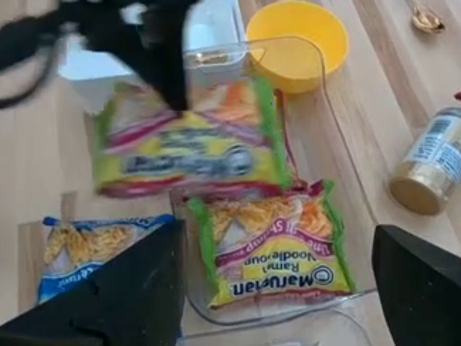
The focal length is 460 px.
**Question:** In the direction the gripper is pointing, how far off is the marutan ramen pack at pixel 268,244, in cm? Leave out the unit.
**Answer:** 26.1

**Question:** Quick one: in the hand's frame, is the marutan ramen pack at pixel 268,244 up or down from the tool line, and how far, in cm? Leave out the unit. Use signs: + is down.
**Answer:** 15.5

